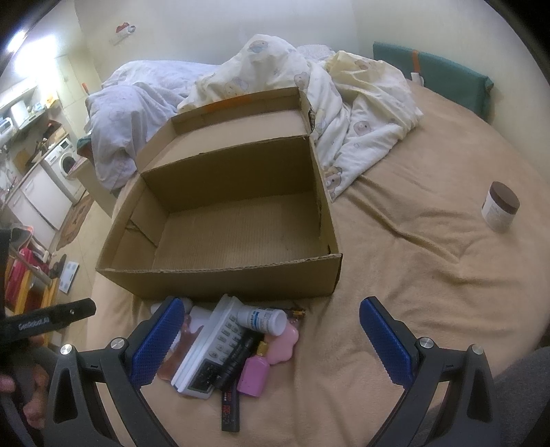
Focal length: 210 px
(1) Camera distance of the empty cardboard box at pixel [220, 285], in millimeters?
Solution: Somewhere near 196 mm.
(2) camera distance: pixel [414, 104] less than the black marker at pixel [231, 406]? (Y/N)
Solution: N
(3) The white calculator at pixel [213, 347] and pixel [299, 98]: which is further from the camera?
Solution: Pixel [299, 98] is further away.
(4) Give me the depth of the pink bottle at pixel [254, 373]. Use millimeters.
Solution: Roughly 180 mm.
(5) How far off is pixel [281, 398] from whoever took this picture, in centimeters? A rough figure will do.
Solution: Estimated at 17 cm.
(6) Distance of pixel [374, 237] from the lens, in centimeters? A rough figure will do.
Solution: It's 26 cm away.
